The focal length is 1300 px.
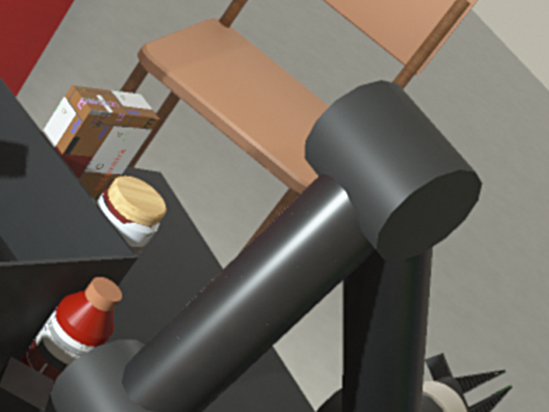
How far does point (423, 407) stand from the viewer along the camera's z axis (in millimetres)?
1211

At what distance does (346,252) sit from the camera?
959 mm

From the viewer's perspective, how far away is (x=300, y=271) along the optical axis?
3.151 feet

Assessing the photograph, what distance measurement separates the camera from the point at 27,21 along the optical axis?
5.923ft

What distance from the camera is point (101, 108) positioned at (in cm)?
126.9

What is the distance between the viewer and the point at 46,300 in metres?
1.164
